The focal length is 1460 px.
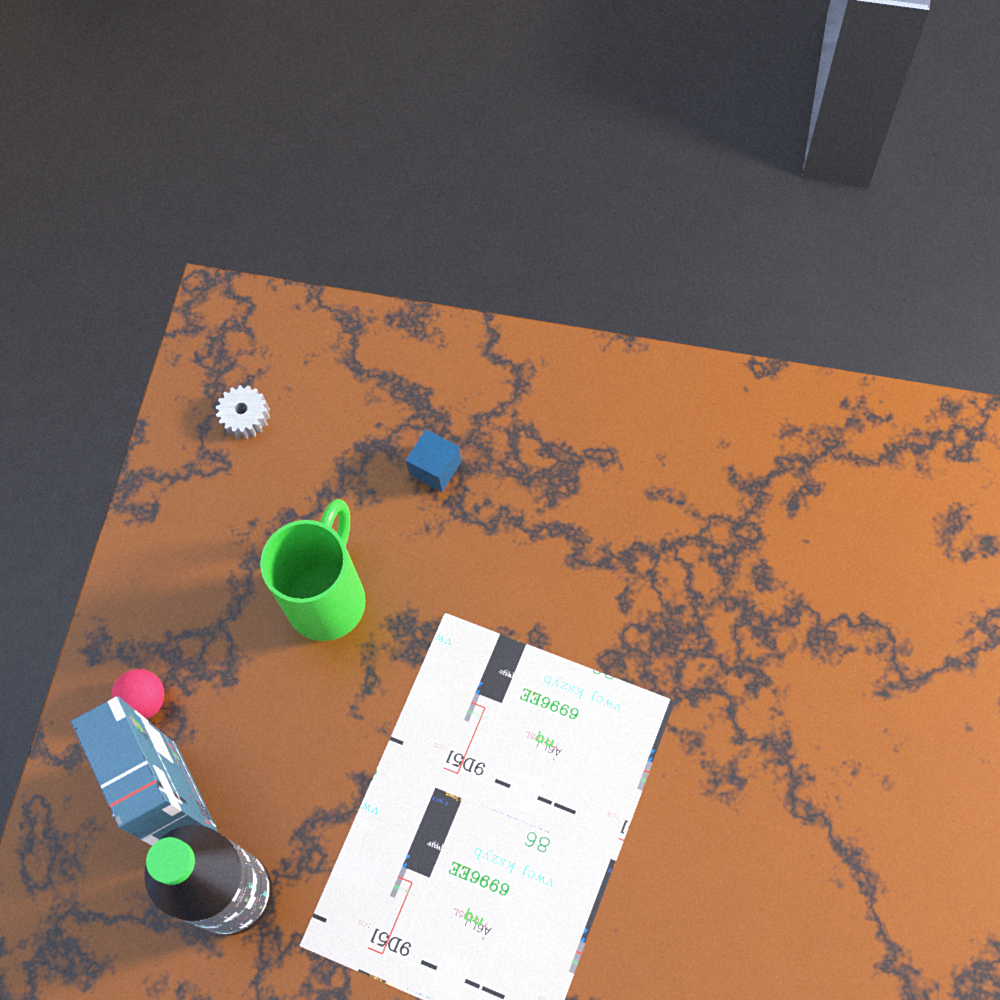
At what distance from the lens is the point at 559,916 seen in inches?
45.80

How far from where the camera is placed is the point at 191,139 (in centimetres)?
250.6

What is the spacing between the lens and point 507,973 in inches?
45.25

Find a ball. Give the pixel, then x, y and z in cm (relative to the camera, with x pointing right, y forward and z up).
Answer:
(140, 691), at (-29.6, 120.3, -15.8)

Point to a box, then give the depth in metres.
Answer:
[139,772], 1.045 metres

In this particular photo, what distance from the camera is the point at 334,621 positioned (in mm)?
1214

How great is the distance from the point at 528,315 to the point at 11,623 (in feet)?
3.060

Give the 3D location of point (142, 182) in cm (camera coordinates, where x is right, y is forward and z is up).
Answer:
(-60.7, 247.8, 53.9)

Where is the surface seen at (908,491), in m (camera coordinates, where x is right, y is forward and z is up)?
(0.358, 1.281, 0.007)

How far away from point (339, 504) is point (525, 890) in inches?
13.66

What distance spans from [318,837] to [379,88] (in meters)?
1.660

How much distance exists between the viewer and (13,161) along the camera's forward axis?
2.505 metres

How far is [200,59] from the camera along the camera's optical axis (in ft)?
8.418

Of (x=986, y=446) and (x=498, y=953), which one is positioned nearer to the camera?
(x=498, y=953)

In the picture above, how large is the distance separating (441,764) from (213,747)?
0.193 meters

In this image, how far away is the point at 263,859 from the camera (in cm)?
119.0

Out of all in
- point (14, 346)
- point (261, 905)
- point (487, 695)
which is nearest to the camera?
point (261, 905)

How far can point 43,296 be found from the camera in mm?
2406
